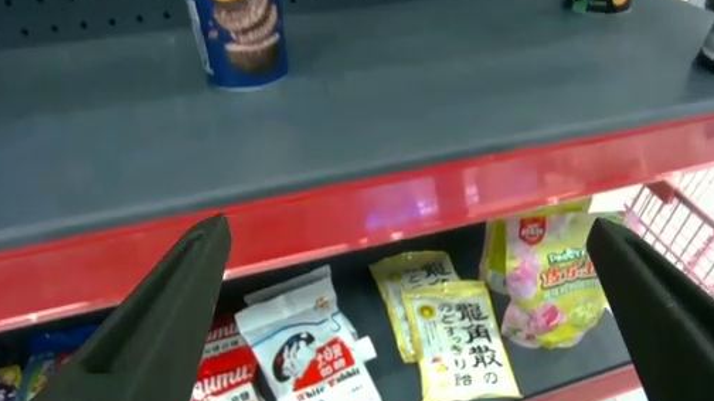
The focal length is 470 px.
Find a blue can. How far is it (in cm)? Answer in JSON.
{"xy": [238, 24], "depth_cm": 32.4}
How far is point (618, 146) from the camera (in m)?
0.313
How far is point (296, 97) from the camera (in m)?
0.348
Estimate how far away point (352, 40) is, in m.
0.432
